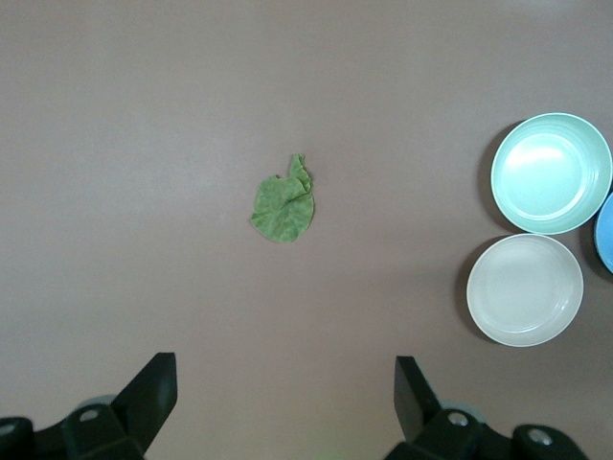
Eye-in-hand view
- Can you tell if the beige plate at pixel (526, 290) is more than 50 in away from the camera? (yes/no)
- No.
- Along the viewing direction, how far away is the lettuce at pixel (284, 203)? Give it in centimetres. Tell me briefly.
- In camera coordinates, the lettuce at pixel (284, 203) has a depth of 63.4 cm.
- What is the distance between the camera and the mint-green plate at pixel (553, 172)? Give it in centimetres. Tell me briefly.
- The distance between the lens and the mint-green plate at pixel (553, 172) is 62.3 cm.
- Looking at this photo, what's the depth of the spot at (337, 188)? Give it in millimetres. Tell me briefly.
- The spot at (337, 188) is at a depth of 636 mm.
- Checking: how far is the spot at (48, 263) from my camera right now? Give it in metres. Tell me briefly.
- The z-distance from the camera to the spot at (48, 263) is 0.655 m.
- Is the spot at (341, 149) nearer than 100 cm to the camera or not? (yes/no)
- Yes.
